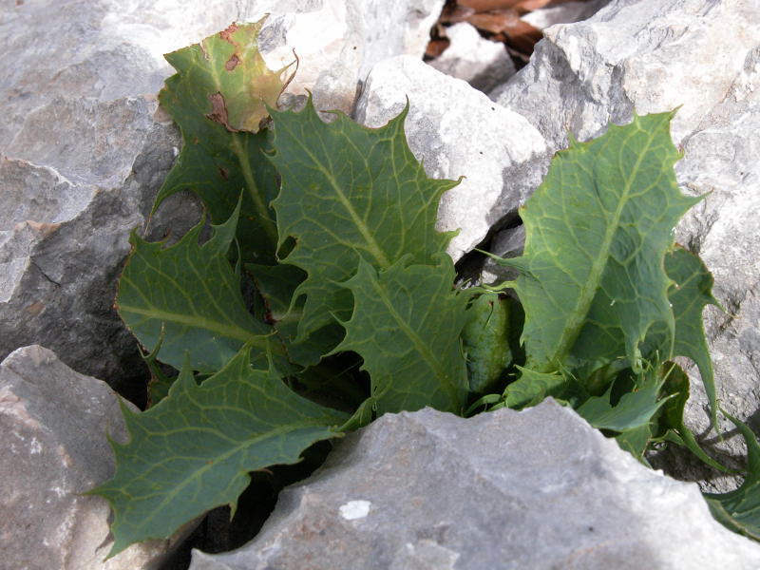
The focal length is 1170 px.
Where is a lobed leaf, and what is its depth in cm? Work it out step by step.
Position in the image: (600, 250)
Edge pixels: (570, 370), (636, 117)
Size in the image = √((636 - 570)² + (370 - 117)²) = 261 px
Physical size ≈ 9.3 cm
Depth = focal length · physical size / size in the image = 1170 · 9.3 / 261 = 41.7 cm
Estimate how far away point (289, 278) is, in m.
0.464
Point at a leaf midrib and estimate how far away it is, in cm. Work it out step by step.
Position in the image: (594, 275)
Edge pixels: (554, 370), (651, 135)
Size in the image = √((651 - 554)² + (370 - 135)²) = 254 px
Physical size ≈ 9.3 cm
Depth = focal length · physical size / size in the image = 1170 · 9.3 / 254 = 42.8 cm
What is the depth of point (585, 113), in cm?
50.4
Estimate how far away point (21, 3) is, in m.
0.544
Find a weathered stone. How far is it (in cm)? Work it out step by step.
Position in the image: (457, 143)
Edge pixels: (383, 62), (514, 208)
Size in the image = √((514 - 383)² + (208 - 62)²) = 196 px
Physical size ≈ 8.1 cm
Depth = focal length · physical size / size in the image = 1170 · 8.1 / 196 = 48.4 cm
